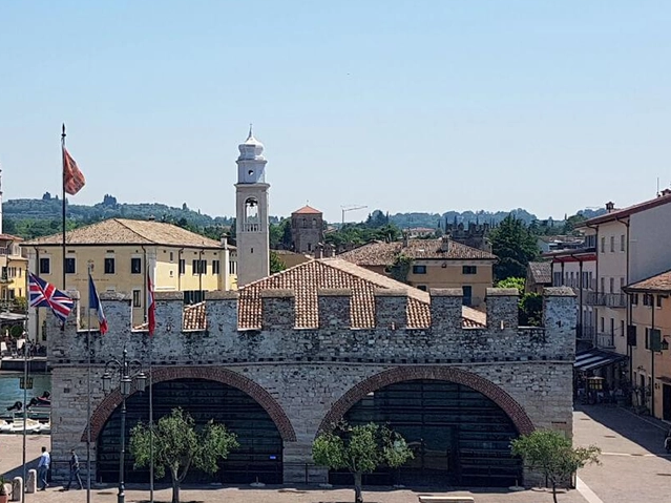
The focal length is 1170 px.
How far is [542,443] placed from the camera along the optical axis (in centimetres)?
3360

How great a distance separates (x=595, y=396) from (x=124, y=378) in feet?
114

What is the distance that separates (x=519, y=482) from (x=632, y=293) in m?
24.9

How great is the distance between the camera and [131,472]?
36436mm

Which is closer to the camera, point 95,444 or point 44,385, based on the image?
point 95,444

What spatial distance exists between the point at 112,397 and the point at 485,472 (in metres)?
11.9

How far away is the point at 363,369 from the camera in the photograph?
1436 inches

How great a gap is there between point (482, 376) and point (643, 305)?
2460cm

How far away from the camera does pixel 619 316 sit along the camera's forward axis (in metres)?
63.3

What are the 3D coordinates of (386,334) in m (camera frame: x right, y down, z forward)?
(1.59, 2.58, 36.46)

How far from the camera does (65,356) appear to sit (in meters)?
36.4

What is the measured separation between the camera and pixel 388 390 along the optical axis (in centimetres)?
3661

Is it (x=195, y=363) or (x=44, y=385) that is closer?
(x=195, y=363)

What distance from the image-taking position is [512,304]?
1431 inches

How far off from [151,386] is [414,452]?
847 cm

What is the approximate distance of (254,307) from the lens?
3831cm

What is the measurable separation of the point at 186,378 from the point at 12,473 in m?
7.17

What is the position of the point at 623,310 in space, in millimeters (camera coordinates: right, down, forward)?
(14928, 3099, 62023)

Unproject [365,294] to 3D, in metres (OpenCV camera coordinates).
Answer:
(1.02, 1.47, 39.78)

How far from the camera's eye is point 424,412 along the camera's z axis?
36604mm
